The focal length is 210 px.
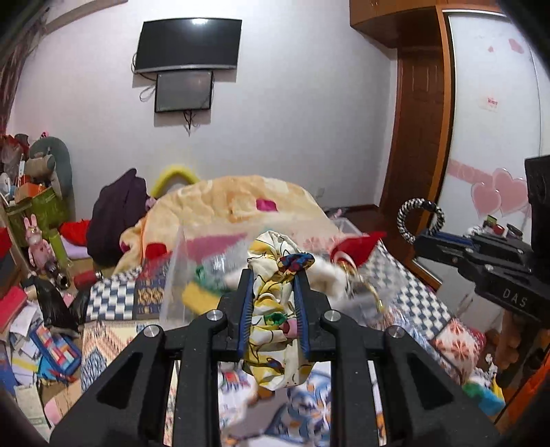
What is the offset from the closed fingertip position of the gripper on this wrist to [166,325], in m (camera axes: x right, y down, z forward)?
(-0.088, 0.048, 0.009)

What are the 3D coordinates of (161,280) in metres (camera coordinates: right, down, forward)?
(-0.172, 0.087, 0.276)

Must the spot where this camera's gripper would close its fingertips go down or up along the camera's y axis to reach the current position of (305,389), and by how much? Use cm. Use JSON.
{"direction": "down", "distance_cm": 13.3}

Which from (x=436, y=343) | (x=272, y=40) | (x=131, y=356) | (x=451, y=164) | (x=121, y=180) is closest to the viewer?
(x=131, y=356)

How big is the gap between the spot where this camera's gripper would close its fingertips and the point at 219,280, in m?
0.098

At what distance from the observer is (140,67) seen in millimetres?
902

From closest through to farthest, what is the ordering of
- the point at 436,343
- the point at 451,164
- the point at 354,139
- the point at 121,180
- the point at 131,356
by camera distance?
the point at 131,356
the point at 436,343
the point at 121,180
the point at 451,164
the point at 354,139

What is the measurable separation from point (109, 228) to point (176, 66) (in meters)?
1.136

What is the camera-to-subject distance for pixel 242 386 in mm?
161

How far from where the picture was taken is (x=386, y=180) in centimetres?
220.1

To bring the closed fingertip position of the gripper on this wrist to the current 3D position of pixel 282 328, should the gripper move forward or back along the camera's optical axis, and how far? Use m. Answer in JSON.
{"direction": "back", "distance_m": 0.031}

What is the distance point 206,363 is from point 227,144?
1600 mm

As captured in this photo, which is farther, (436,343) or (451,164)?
(451,164)

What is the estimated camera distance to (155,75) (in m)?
1.030

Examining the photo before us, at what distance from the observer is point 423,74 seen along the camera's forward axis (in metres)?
1.343

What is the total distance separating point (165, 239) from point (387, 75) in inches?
101.90

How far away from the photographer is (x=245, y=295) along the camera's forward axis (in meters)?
0.094

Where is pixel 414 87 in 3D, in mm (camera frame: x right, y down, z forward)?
(1455, -1416, 1521)

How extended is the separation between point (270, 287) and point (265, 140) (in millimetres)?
1628

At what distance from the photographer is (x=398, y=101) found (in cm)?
177.2

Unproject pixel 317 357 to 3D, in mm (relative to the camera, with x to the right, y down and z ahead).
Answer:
(15, 49, 65)

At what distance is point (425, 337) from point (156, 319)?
362 mm

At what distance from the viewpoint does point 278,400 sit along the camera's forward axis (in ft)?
0.494

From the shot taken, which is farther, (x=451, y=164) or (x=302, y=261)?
(x=451, y=164)

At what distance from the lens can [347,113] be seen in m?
1.748

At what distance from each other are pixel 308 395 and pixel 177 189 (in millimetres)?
1570

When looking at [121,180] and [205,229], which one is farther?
[121,180]
